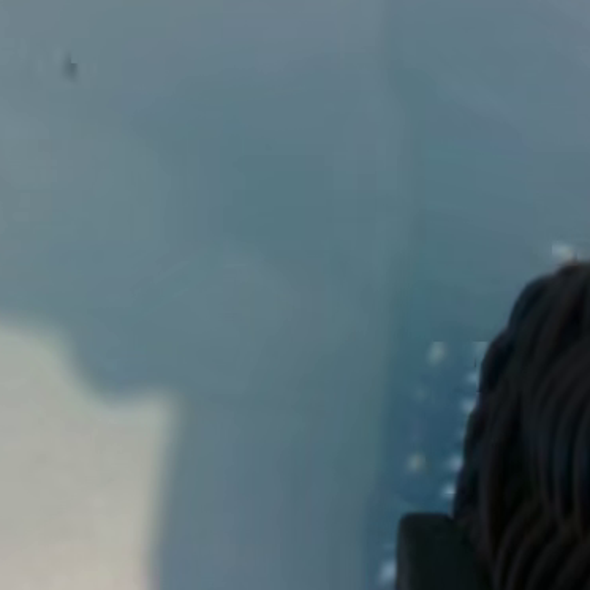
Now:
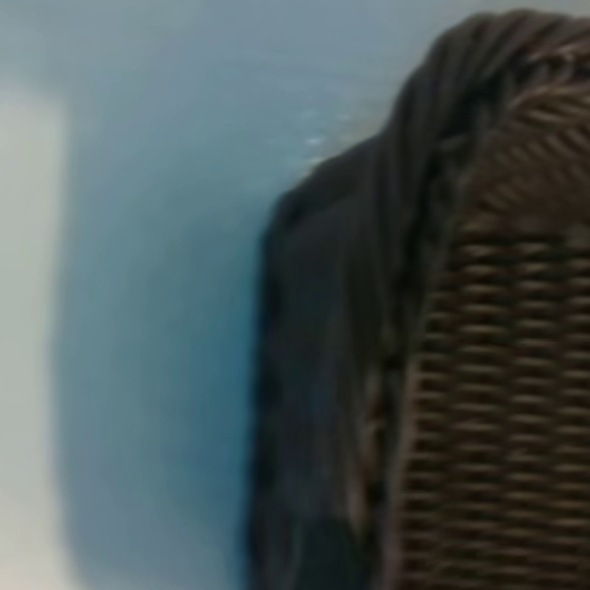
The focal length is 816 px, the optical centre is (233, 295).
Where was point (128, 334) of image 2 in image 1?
out of view
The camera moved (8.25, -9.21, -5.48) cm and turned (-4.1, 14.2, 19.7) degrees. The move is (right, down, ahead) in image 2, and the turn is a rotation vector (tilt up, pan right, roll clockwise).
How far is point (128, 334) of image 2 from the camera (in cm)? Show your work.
Match in image 1: out of view, so can't triangulate
Estimated depth ≈ 21.4 cm
